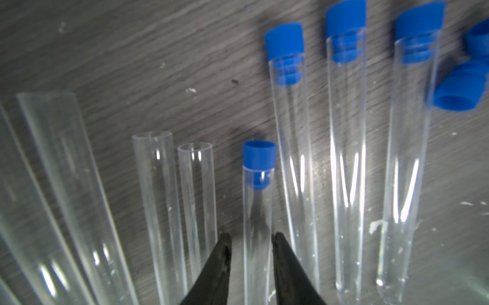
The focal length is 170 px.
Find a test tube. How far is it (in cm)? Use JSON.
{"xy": [284, 39], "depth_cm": 7.0}
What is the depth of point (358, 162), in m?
0.096
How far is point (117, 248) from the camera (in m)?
0.092
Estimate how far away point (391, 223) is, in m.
0.109
